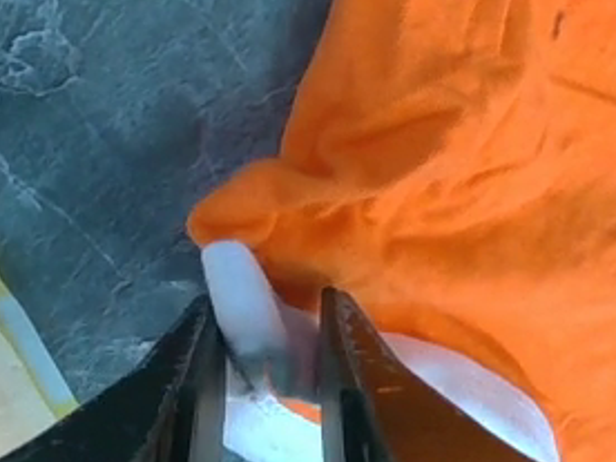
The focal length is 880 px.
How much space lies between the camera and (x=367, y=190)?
13.8 centimetres

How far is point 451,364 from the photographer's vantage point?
16.6 centimetres

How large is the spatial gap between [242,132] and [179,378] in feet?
0.196

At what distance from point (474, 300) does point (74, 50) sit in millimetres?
85

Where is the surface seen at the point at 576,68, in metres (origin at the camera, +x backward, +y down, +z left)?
(-0.162, -0.030, -0.050)

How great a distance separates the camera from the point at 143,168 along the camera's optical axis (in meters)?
0.147

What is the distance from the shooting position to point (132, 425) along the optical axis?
0.087 metres

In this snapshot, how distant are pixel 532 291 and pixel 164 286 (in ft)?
0.229

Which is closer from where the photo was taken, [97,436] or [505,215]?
[97,436]

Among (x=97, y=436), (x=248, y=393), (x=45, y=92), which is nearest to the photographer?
(x=97, y=436)

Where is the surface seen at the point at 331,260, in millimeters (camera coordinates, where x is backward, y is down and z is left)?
(-147, 5, -4)

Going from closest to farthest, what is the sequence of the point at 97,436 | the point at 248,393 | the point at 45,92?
the point at 97,436
the point at 45,92
the point at 248,393

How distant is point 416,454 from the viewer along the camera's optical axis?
0.079 m

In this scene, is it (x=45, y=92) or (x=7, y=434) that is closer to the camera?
(x=45, y=92)

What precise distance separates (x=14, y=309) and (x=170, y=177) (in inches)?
1.39

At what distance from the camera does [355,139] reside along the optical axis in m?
0.139

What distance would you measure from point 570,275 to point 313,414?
0.056 meters

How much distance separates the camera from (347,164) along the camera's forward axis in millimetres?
139

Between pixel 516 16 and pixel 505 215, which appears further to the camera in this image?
pixel 505 215

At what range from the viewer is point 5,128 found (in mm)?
138

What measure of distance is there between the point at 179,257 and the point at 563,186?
7.5 centimetres

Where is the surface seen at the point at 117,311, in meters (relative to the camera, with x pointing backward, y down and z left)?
(-0.158, 0.014, 0.035)

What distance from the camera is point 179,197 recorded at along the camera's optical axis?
0.497ft
